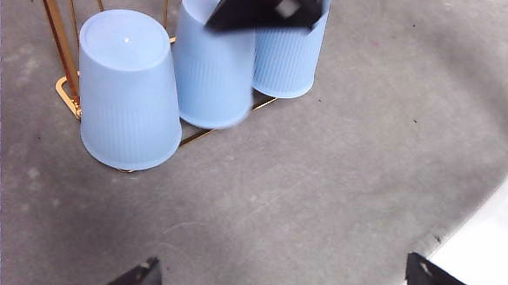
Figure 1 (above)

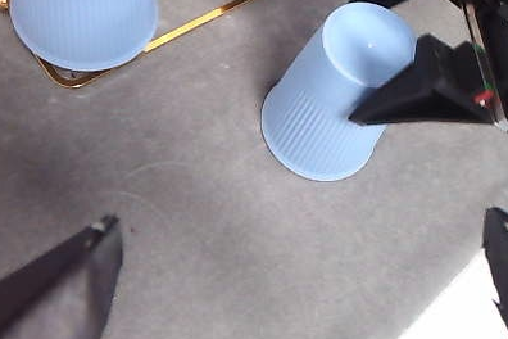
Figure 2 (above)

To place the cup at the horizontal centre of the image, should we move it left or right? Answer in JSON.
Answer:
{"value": "left"}
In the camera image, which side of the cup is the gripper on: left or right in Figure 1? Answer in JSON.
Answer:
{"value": "right"}
